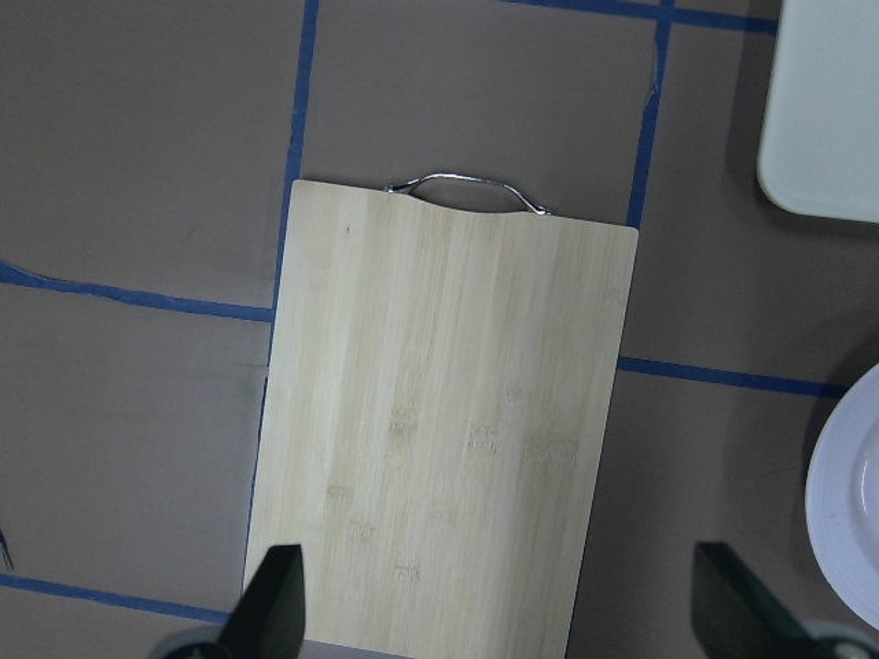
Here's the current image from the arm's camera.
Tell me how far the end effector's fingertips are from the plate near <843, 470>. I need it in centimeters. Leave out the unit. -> 37
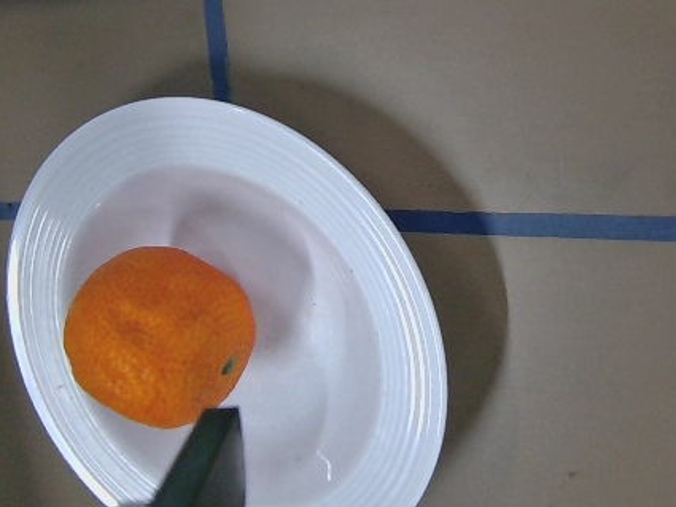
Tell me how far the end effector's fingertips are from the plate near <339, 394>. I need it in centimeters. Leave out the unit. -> 18
